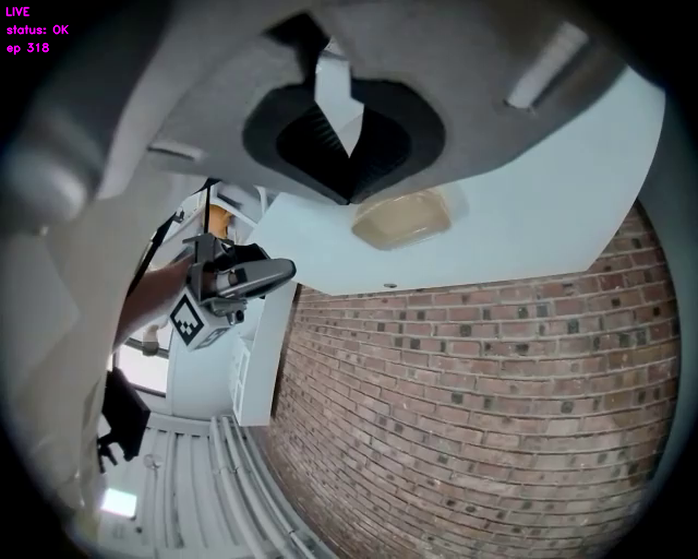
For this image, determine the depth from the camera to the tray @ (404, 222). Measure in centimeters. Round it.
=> About 27 centimeters
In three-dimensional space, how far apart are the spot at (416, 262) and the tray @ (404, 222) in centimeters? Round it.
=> About 23 centimeters
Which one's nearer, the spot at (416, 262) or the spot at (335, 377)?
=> The spot at (416, 262)
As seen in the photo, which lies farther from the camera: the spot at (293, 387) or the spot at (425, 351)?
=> The spot at (293, 387)
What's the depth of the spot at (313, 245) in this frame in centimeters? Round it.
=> About 48 centimeters
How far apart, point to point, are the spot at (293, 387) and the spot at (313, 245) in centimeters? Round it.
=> About 117 centimeters
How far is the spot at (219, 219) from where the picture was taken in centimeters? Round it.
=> About 69 centimeters
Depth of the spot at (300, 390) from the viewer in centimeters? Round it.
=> About 105 centimeters
